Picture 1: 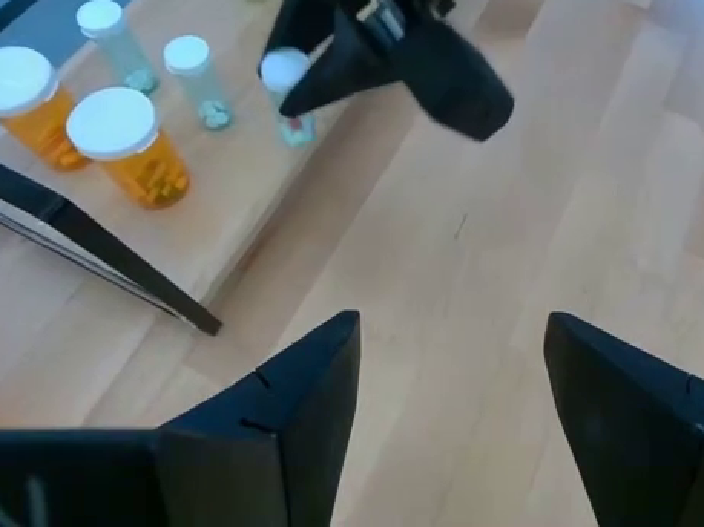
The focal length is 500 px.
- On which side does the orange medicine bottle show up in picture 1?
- Left.
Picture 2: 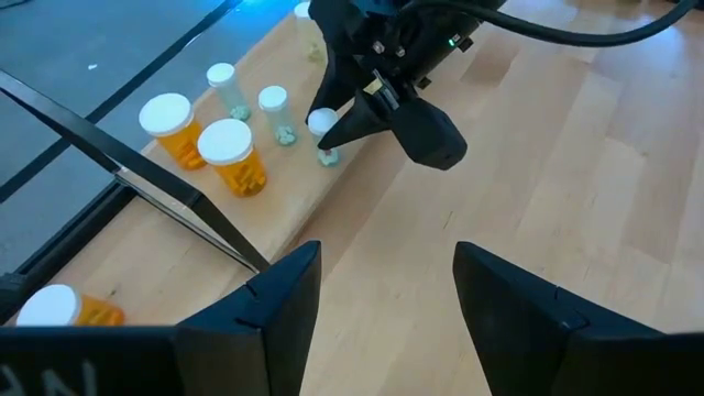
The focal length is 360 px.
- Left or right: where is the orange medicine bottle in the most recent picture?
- Left.
